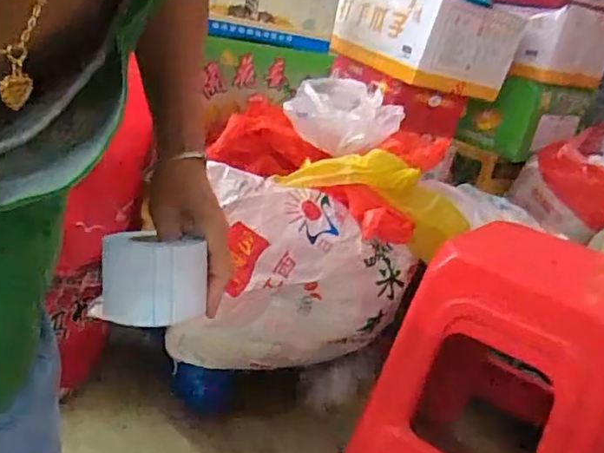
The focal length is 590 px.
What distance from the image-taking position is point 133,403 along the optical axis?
3.649 ft

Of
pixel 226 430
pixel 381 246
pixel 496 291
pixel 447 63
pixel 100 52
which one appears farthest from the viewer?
pixel 447 63

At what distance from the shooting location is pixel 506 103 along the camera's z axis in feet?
5.309

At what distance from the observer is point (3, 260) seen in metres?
0.492

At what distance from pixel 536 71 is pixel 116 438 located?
1306 mm

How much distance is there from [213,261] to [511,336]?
494 millimetres

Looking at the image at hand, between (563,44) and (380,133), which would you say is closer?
(380,133)

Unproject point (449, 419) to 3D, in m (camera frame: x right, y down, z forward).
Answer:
(0.301, 0.393, 1.190)

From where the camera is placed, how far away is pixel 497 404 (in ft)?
3.782

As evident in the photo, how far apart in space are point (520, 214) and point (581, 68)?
43.2cm

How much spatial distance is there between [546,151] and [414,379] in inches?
35.92

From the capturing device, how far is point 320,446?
1.192 m

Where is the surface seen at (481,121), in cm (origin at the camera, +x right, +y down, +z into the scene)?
(50.3, -29.6, 165.9)

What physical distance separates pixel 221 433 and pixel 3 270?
2.380 ft

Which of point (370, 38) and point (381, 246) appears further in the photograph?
point (370, 38)

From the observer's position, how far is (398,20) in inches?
51.01

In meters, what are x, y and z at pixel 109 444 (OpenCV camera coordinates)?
(-0.339, 0.385, 1.024)

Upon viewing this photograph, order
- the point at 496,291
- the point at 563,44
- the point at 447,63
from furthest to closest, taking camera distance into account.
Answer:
the point at 563,44, the point at 447,63, the point at 496,291

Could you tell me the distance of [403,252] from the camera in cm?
104.6

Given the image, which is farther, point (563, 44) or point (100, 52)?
point (563, 44)

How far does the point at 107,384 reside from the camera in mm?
1129

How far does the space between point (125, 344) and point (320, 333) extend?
43.8cm

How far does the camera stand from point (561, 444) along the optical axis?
2.493 ft
